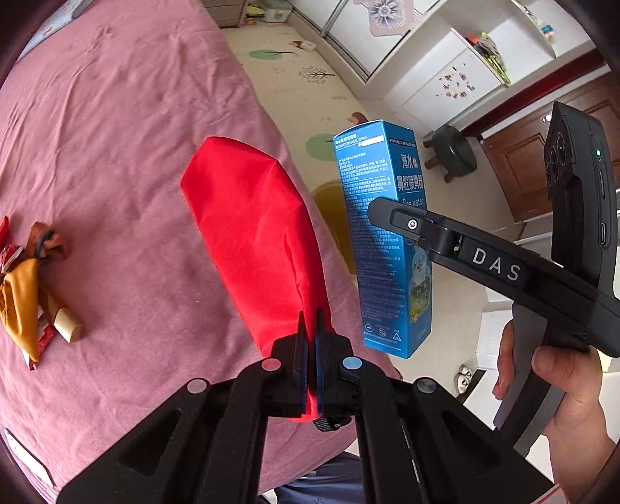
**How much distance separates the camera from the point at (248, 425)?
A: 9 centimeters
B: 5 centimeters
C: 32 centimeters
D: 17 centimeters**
B

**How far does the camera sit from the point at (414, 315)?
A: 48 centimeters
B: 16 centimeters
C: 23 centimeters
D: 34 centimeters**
B

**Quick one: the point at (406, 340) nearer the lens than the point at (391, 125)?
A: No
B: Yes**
A

